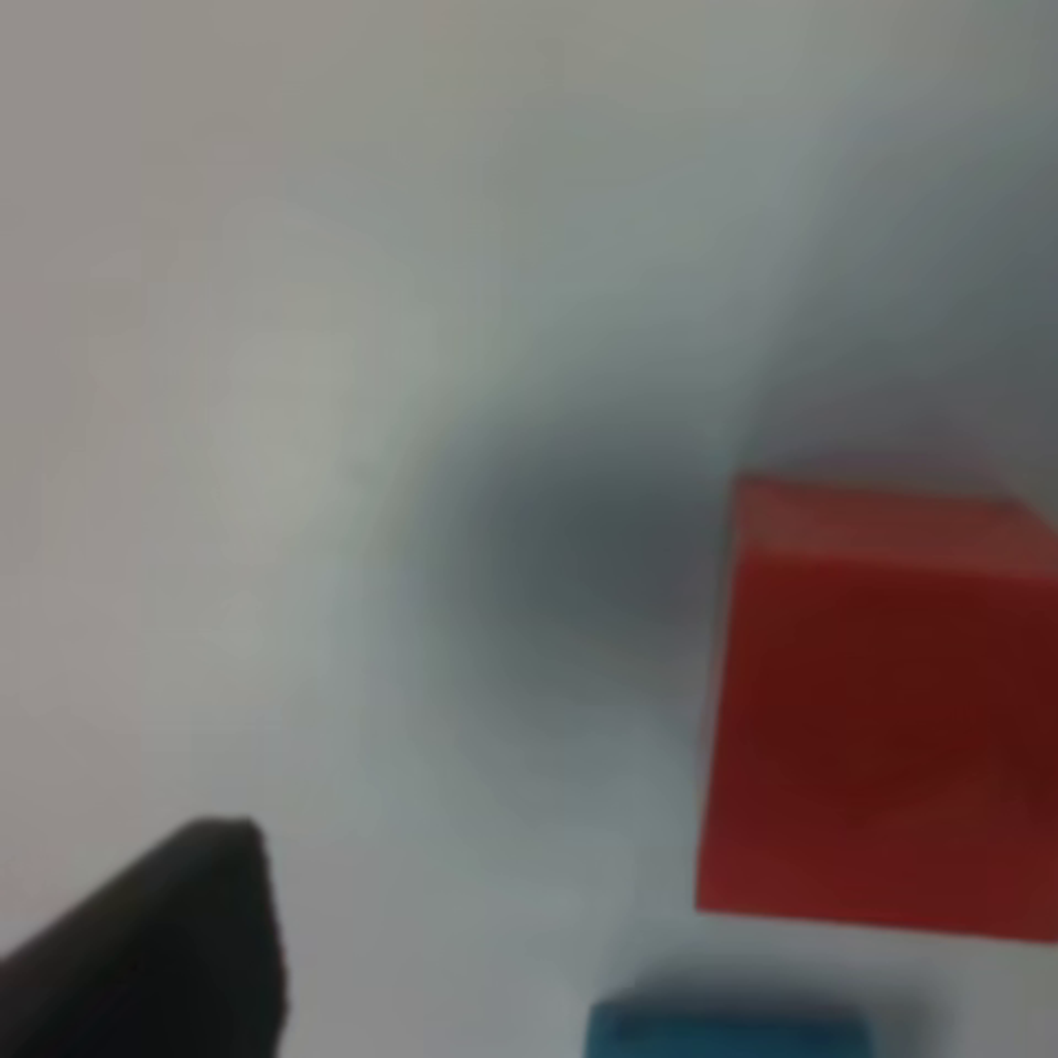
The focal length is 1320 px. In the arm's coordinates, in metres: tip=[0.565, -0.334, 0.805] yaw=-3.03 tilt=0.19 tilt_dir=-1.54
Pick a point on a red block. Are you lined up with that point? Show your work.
Red block: pixel (904, 706)
Going straight down, the gripper lands at: (746, 830)
Offset right in the picture ≈ 0.015 m
Offset up in the picture ≈ 0.013 m
Picture right, in the arm's axes = (cos(yaw), sin(yaw)) = (cos(-3.03), sin(-3.03)) = (-0.994, -0.111)
Picture up, in the arm's axes = (-sin(yaw), cos(yaw)) = (0.111, -0.994)
Move = offset right × picture right + offset up × picture up = 0.015 × (-0.994, -0.111) + 0.013 × (0.111, -0.994) = (-0.013, -0.015) m
New position = tip + move = (0.565, -0.334) + (-0.013, -0.015) = (0.552, -0.349) m
Distance to move = √((-0.013)² + (-0.015)²) = 0.01985 m
Lined up (within 0.02 m)? 0.01985 < 0.02, so yes
